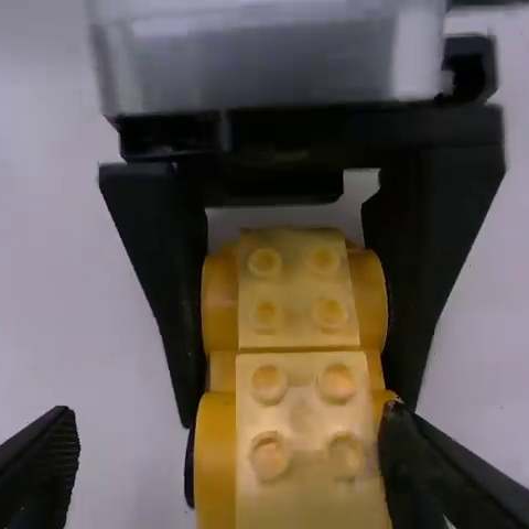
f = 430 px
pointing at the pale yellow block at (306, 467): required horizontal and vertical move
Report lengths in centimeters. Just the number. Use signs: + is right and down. (1.8, 1.0)
